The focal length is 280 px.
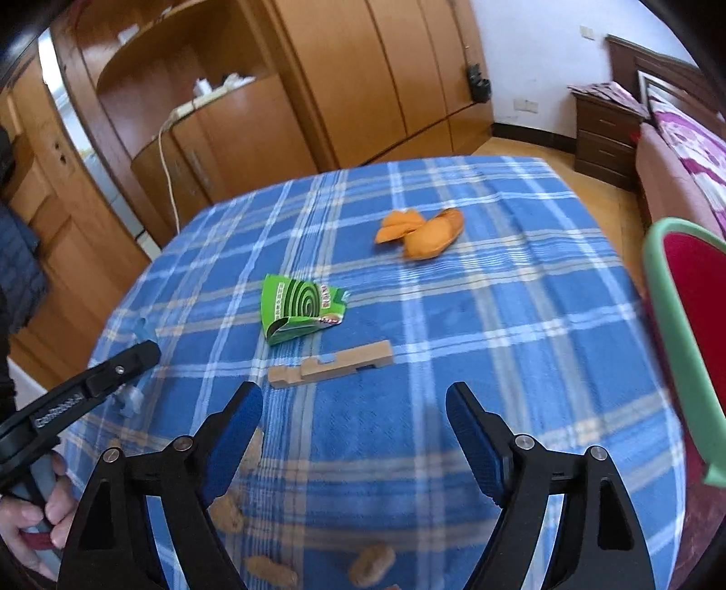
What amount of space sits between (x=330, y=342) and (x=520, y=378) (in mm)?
116

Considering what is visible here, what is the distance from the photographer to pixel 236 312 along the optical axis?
0.226 meters

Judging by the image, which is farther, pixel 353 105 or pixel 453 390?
pixel 353 105

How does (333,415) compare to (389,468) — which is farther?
(333,415)

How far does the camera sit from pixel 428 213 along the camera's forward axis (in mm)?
241

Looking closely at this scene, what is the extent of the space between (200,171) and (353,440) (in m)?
0.823

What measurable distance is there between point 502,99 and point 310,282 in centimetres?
215.2

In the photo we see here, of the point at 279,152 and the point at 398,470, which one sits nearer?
the point at 398,470

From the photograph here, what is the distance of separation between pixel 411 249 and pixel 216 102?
2.441ft

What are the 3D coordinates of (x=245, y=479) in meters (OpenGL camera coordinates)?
(-0.064, -0.096, -0.131)

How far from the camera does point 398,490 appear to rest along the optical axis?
0.112m

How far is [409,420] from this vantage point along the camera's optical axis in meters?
0.133

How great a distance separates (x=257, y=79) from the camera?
59.3cm

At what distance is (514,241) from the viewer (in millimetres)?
190

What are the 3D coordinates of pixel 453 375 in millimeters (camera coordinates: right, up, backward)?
(52, -35, -142)

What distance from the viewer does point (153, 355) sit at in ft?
0.505

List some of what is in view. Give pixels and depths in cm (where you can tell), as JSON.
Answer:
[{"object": "crumpled green mosquito-coil box", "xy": [302, 313]}, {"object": "notched wooden block", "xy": [331, 366], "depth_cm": 15.5}]

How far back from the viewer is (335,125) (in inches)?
28.39
